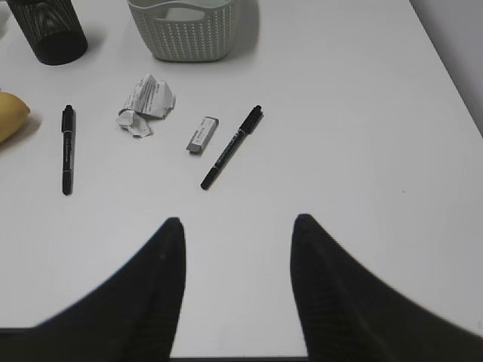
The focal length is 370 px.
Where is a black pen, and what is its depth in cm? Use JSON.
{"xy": [249, 124], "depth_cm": 44.8}
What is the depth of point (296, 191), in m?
0.397
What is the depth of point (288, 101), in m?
0.484
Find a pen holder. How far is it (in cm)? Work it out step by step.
Position in the image: (49, 24)
Endpoints: (26, 37), (75, 13)
Apparent span = sqrt((75 - 26)^2 + (37 - 13)^2) = 55 px
Actual span ≈ 7.4 cm
Depth = focal length * actual span / apparent span = 370 * 7.4 / 55 = 49.8 cm
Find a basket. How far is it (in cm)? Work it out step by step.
Position in the image: (182, 30)
Endpoints: (139, 30), (235, 30)
Apparent span = 235 - 139 = 96 px
Actual span ≈ 12.9 cm
Depth = focal length * actual span / apparent span = 370 * 12.9 / 96 = 49.7 cm
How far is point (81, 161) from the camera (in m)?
0.433
